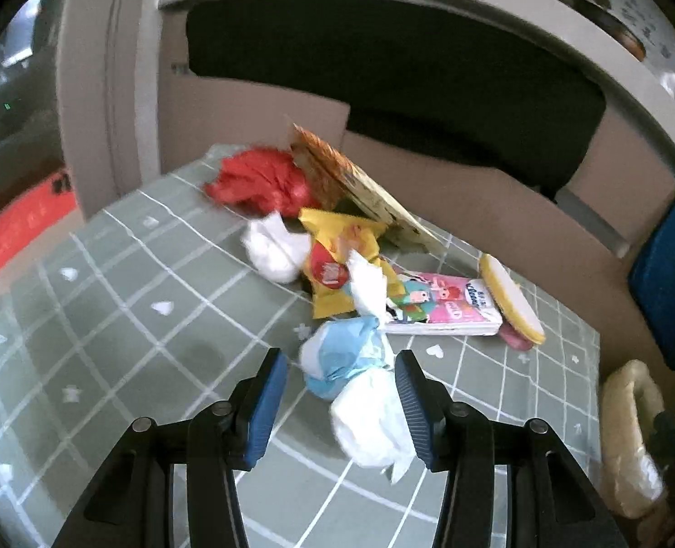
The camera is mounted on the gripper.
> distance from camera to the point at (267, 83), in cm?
approximately 35.0 cm
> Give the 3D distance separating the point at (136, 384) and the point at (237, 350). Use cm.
approximately 7.1 cm
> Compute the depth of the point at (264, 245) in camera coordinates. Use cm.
approximately 19.7 cm
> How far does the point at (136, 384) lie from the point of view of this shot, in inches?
approximately 4.9 in
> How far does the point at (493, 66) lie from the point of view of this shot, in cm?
approximately 20.3 cm
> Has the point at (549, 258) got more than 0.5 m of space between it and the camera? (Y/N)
N
